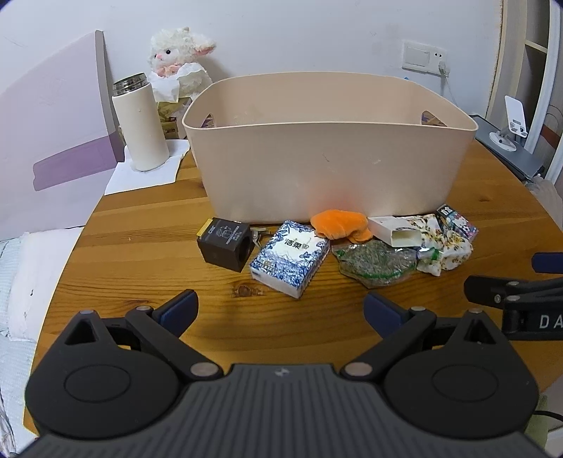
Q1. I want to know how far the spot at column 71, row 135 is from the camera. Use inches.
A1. about 19.7 in

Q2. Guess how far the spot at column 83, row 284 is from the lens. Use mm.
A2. about 228 mm

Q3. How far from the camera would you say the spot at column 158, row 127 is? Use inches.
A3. about 14.2 in

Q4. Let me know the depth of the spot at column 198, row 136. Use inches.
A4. about 7.8 in

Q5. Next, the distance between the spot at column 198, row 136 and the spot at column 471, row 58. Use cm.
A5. about 87.1 cm

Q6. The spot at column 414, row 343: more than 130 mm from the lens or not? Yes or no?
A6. no

